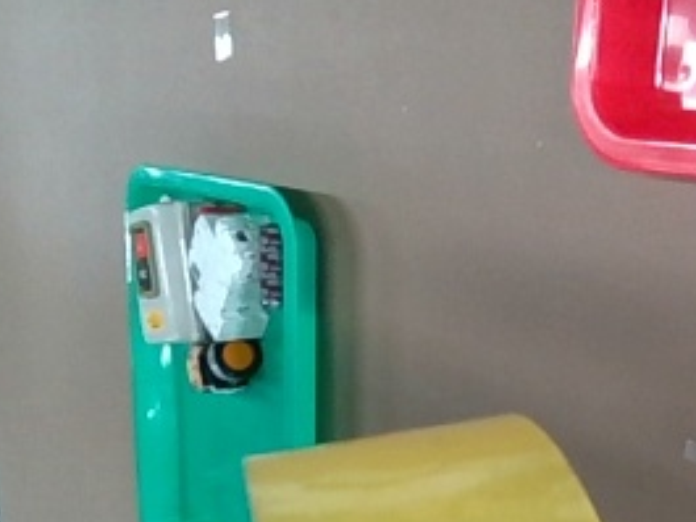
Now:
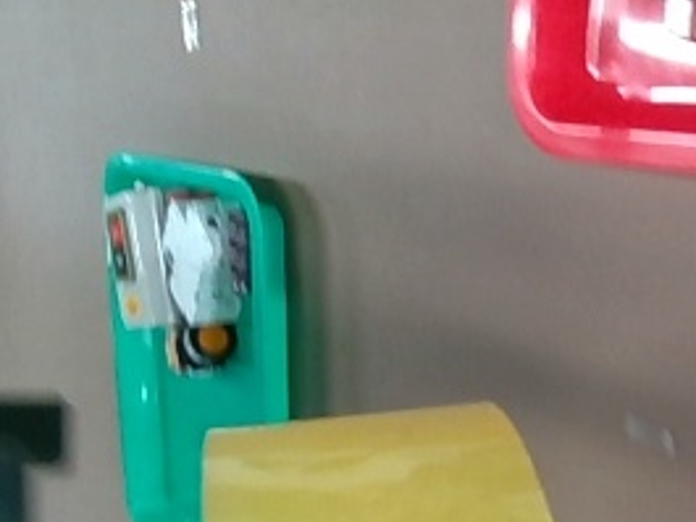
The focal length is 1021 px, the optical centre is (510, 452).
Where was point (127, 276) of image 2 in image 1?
[150, 291]
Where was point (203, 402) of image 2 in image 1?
[224, 420]
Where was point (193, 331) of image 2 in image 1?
[217, 347]
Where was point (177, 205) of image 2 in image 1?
[205, 219]
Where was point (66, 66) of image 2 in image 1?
[89, 79]
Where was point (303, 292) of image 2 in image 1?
[335, 308]
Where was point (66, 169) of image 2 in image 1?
[85, 183]
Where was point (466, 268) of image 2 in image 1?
[512, 284]
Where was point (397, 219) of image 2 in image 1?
[439, 233]
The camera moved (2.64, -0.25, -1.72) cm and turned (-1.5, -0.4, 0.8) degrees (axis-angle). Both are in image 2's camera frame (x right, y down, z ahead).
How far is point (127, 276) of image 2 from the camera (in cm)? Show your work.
Same point in image 1: (150, 291)
Lens distortion: small
With the camera's turn undone = (150, 291) rotated by (1.5, 0.4, -0.8) degrees = (154, 269)
Parallax in x = 154 − 127 = 27 px
Pixels from centre = 154 − 510 = -356 px
Depth = (focal length × move right − pixels from centre × move ahead) / parallax = (1021 × 2.64 − (-356) × (-1.72)) / 27 = (2695.44 − 612.32) / 27 = 2083.12 / 27 = 77.2 cm
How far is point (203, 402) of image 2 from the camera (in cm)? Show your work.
Same point in image 1: (224, 420)
Lens distortion: small
With the camera's turn undone = (224, 420) rotated by (1.5, 0.4, -0.8) degrees = (231, 397)
Parallax in x = 231 − 203 = 28 px
Pixels from centre = 231 − 510 = -279 px
Depth = (focal length × move right − pixels from centre × move ahead) / parallax = (1021 × 2.64 − (-279) × (-1.72)) / 28 = (2695.44 − 479.88) / 28 = 2215.56 / 28 = 79.1 cm
